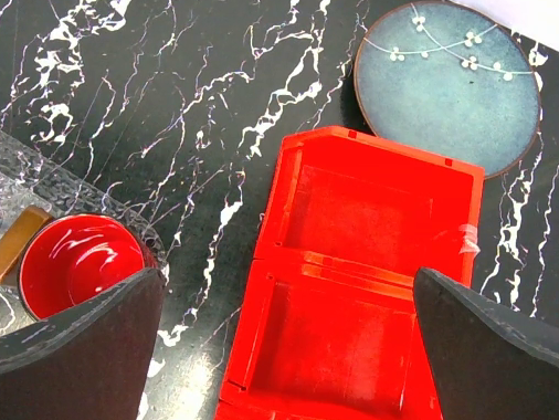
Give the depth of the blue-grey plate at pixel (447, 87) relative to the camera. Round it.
19 inches.
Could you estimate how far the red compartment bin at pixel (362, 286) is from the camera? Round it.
13 inches.
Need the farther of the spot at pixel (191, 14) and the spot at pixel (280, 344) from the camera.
The spot at pixel (191, 14).
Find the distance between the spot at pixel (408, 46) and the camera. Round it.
19 inches.
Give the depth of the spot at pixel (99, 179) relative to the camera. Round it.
16 inches.
